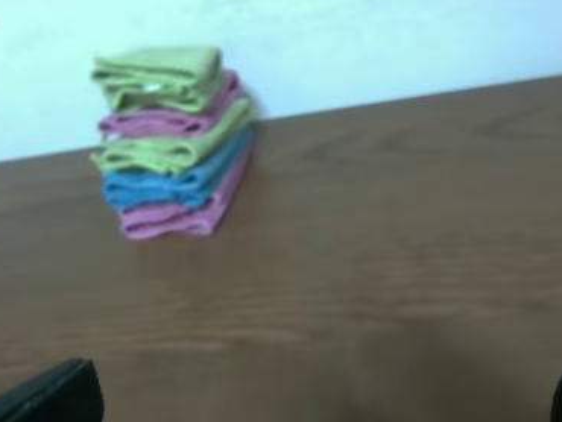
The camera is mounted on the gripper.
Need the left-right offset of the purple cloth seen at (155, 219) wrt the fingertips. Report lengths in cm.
The arm's lateral step to align the jaws with the purple cloth seen at (155, 219) is 16.6 cm to the left.
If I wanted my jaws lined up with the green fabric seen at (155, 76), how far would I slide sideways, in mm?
The lateral offset of the green fabric seen at (155, 76) from the gripper fingertips is 153 mm to the left.
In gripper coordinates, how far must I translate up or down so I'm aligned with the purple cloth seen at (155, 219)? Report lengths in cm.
In gripper coordinates, the vertical correction needed to align with the purple cloth seen at (155, 219) is 14.9 cm down.
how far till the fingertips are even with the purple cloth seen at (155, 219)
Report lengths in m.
The approach-axis offset between the TCP and the purple cloth seen at (155, 219) is 0.363 m.
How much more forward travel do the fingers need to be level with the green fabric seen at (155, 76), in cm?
Measured along the approach axis, the fingertips are short of the green fabric seen at (155, 76) by 38.8 cm.
